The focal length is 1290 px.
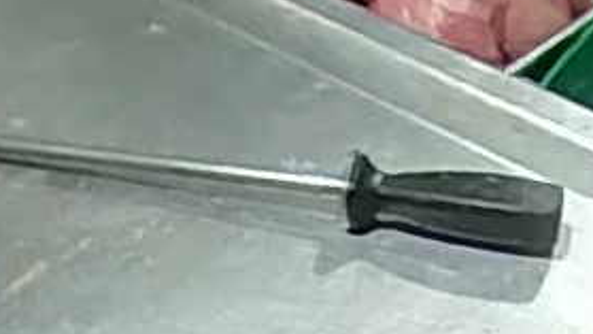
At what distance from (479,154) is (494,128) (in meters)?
0.02

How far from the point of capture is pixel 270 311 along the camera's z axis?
0.69m

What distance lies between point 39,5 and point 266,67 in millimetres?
163

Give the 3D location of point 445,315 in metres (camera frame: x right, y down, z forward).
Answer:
(0.079, 0.079, 0.680)

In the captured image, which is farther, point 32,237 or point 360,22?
point 360,22

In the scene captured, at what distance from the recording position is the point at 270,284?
698 mm

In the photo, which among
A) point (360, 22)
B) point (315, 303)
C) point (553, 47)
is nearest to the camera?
point (315, 303)

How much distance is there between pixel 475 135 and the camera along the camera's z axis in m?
0.76

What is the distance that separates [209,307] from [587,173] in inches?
8.97

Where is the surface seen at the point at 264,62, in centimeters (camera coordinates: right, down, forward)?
(-2.0, -6.5, 82.5)

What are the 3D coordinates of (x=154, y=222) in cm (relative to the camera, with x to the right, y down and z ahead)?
(-7.9, 3.1, 73.5)

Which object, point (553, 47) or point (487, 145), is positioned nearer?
point (487, 145)

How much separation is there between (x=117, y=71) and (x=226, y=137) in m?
0.09

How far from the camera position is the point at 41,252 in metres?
0.72

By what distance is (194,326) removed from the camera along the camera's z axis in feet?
2.24

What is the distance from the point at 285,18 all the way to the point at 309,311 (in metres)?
0.23

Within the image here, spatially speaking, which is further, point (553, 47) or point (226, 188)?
point (553, 47)

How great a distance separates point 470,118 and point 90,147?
22.2 cm

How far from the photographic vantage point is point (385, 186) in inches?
28.08

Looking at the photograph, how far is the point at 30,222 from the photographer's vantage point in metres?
0.74

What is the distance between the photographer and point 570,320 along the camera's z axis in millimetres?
671

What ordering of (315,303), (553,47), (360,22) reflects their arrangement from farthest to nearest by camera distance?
(553,47) → (360,22) → (315,303)

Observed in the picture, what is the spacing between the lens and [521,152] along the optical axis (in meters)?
0.74
